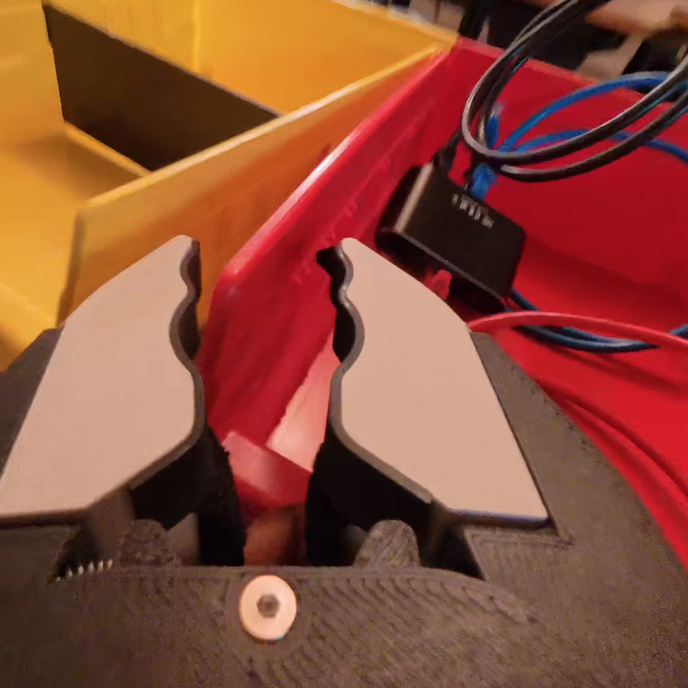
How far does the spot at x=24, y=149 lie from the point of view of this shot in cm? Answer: Roughly 25.6 cm.
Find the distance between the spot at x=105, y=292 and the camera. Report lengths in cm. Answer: Roughly 9.6 cm.
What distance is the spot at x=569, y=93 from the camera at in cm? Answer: Roughly 28.8 cm.
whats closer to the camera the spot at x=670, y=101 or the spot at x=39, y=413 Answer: The spot at x=39, y=413.
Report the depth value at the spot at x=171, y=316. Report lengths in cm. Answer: Roughly 9.2 cm.
